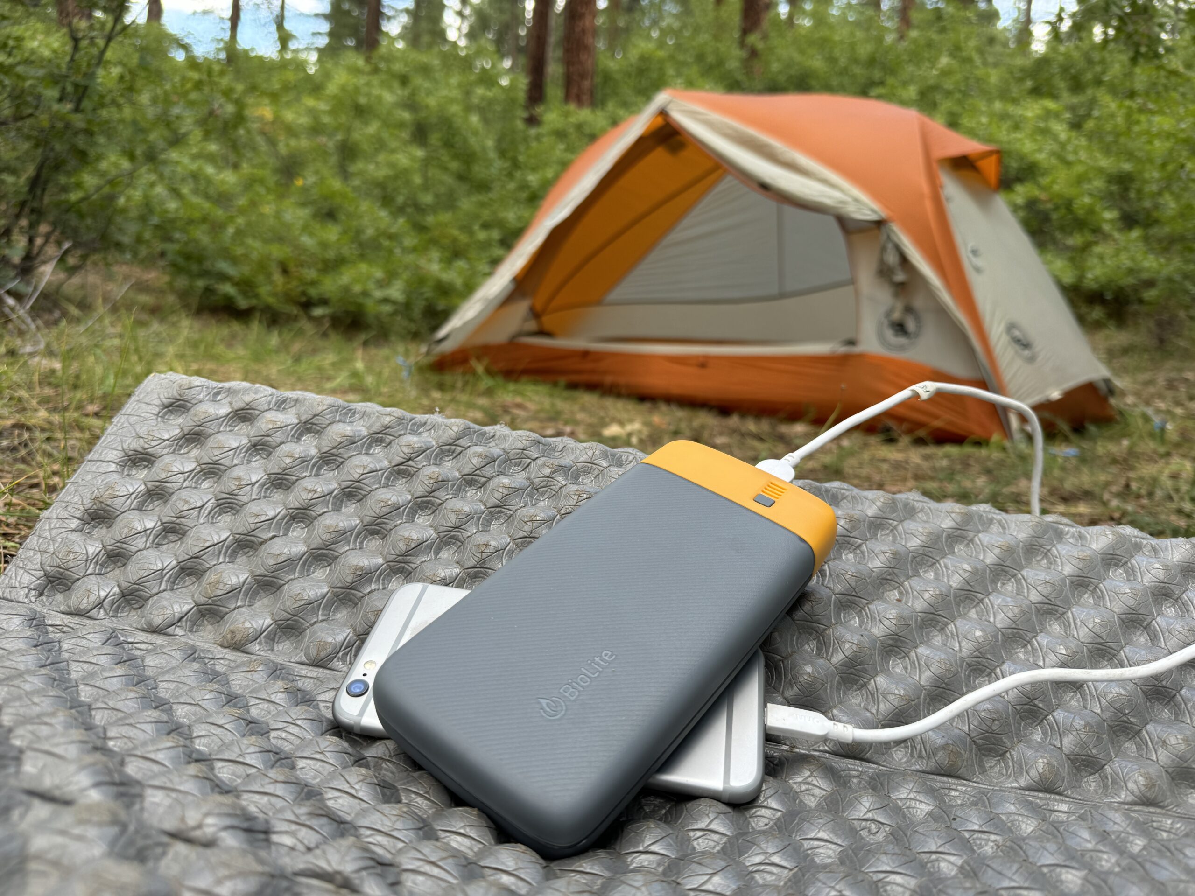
### How far away from the viewer does the spot at (x=720, y=753) sit?
A. 169 mm
B. 286 mm
B. 286 mm

### Taking depth into account, what's the distance between the spot at (x=469, y=519) and the white smartphone @ (x=687, y=766)?
A. 150 mm
B. 68 mm
C. 31 mm
A. 150 mm

### Given the spot at (x=469, y=519) and the spot at (x=428, y=657), return the one farther from the camera.
A. the spot at (x=428, y=657)
B. the spot at (x=469, y=519)
B. the spot at (x=469, y=519)

### So how far away from us is the white smartphone in this picture?
A. 485 mm
B. 96 mm
C. 283 mm
D. 165 mm
C. 283 mm

### the camera and the spot at (x=1103, y=712) less than 730 mm apart?
A. Yes
B. No
A. Yes

### How far is the spot at (x=720, y=753) away from the spot at (x=1103, y=712)?
A. 146 mm
B. 401 mm
C. 242 mm
D. 665 mm
A. 146 mm

